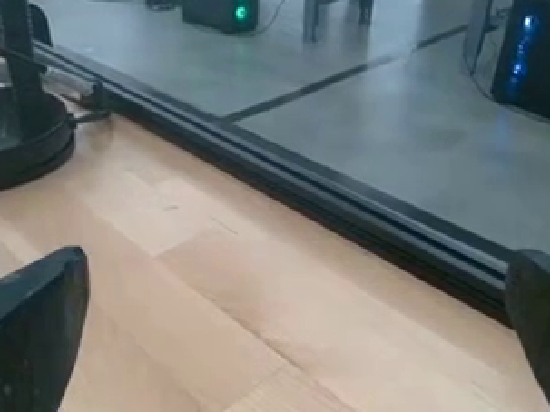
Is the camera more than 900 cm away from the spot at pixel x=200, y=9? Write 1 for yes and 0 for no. 0
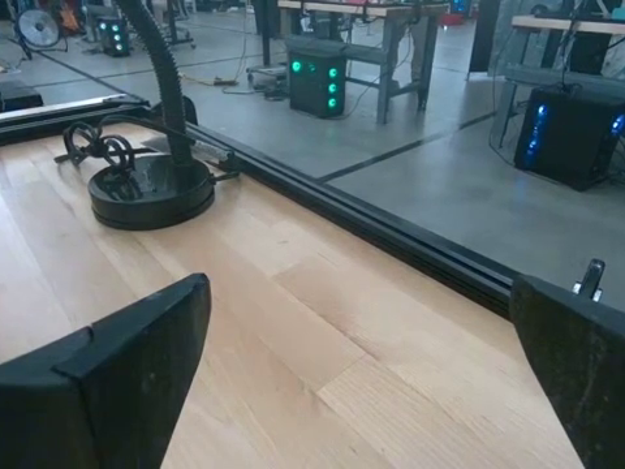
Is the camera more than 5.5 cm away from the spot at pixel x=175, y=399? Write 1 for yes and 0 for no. 1
